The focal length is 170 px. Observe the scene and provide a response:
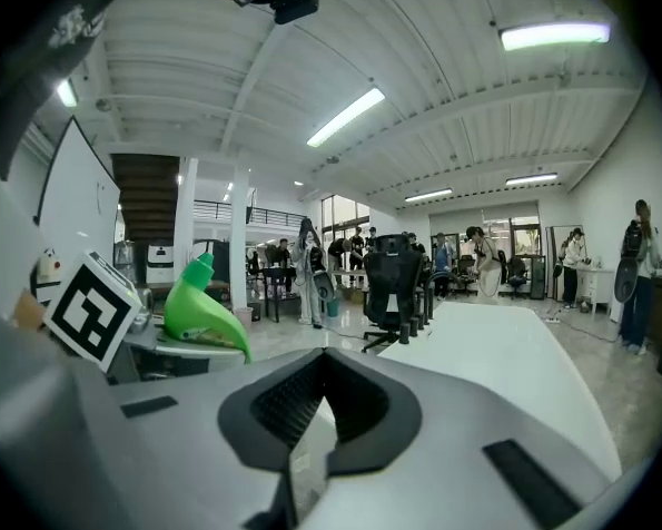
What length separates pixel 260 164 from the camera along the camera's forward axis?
8.646ft

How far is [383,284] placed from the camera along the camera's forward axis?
4.893 feet

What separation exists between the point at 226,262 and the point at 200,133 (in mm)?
2161

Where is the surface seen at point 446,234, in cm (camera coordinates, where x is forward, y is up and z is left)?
(452.2, 92.2, -350.0)

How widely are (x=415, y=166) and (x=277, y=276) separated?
345.3cm

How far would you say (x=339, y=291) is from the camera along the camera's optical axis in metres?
4.18

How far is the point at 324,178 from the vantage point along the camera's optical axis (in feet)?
11.83

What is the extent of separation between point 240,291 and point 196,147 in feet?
7.86

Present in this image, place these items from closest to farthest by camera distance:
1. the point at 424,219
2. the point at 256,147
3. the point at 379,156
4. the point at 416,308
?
the point at 416,308 → the point at 256,147 → the point at 379,156 → the point at 424,219

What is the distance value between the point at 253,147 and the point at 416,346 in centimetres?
340.8

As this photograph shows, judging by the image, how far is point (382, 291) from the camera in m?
1.51

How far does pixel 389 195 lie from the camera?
454.2cm

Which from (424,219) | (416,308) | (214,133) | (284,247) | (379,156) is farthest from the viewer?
(424,219)

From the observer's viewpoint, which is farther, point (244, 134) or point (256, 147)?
point (256, 147)

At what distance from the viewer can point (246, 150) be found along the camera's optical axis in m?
2.41

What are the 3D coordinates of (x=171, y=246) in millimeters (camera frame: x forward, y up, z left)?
(2355, 341, 2902)

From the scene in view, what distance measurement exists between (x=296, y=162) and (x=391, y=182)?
2.31m

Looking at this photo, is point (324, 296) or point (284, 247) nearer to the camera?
point (324, 296)

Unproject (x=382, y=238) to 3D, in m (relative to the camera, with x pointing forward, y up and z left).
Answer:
(1.462, 0.233, -0.456)

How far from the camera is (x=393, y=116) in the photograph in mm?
1805

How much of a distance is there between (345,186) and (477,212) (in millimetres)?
3865

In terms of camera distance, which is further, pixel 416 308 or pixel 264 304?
pixel 264 304

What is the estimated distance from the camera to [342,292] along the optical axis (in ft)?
13.99
